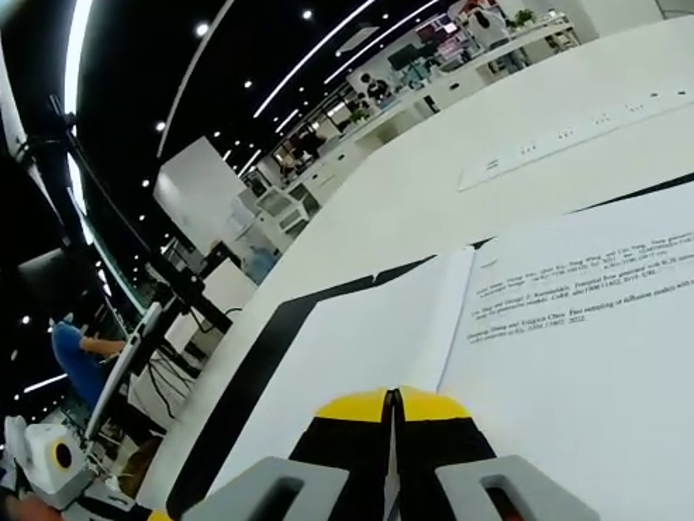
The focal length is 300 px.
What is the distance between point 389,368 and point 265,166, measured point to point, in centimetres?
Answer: 563.8 cm
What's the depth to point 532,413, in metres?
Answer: 0.080 m
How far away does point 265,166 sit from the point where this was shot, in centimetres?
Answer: 526.2 cm
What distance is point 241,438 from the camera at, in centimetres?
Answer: 21.4 cm
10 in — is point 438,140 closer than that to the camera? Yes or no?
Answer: no
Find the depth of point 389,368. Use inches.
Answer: 6.3 in
